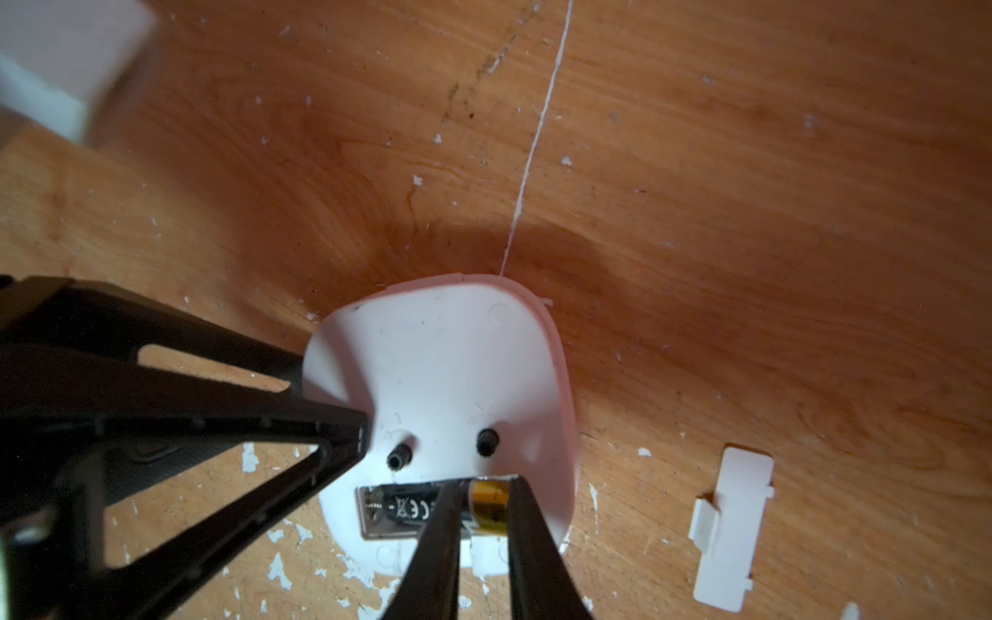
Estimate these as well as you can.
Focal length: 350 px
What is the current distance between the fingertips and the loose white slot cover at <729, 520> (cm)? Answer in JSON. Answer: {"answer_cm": 10.4}
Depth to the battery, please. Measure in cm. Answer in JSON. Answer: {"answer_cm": 10.2}
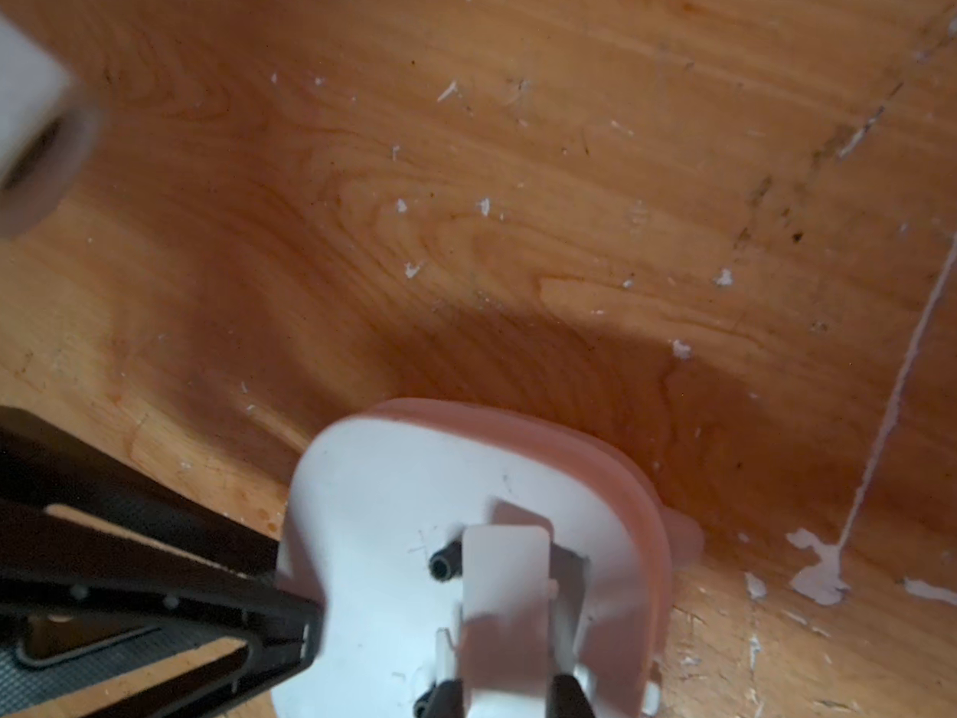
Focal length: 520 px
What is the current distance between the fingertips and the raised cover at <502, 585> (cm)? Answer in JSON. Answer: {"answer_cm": 2.0}
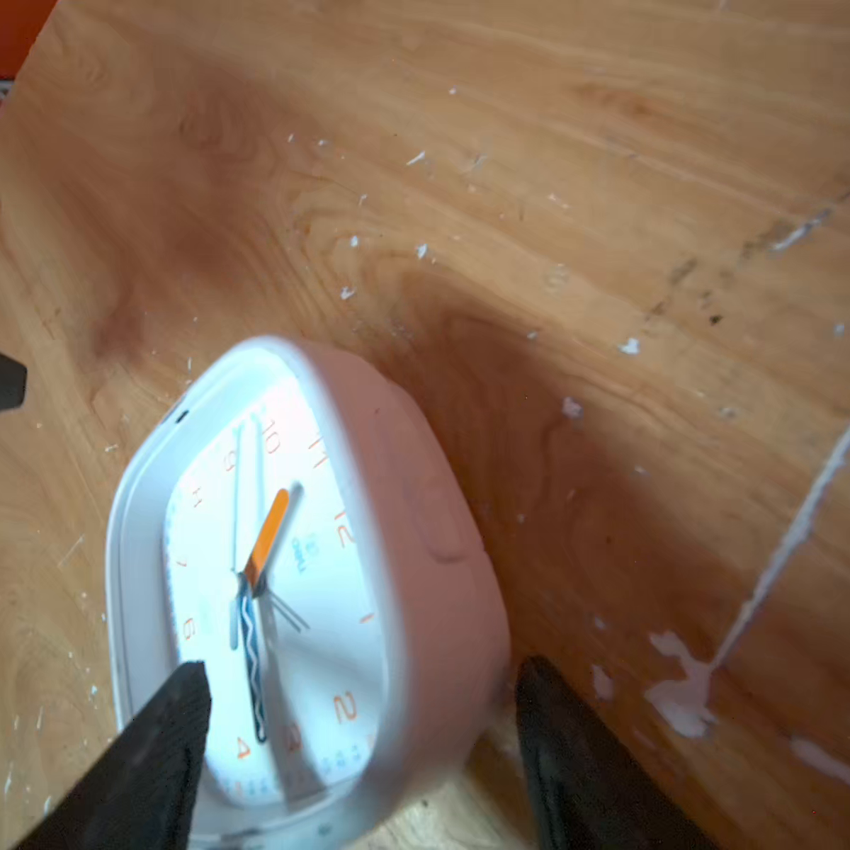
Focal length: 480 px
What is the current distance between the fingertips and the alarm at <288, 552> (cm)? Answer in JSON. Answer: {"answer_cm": 3.9}
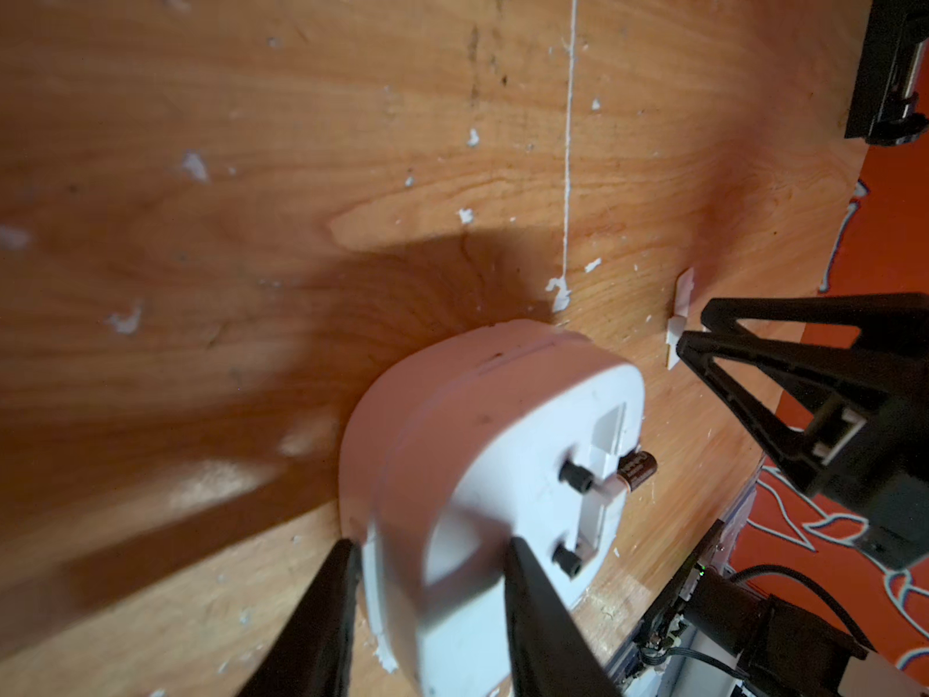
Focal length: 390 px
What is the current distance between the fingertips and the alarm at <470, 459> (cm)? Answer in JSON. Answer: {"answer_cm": 3.1}
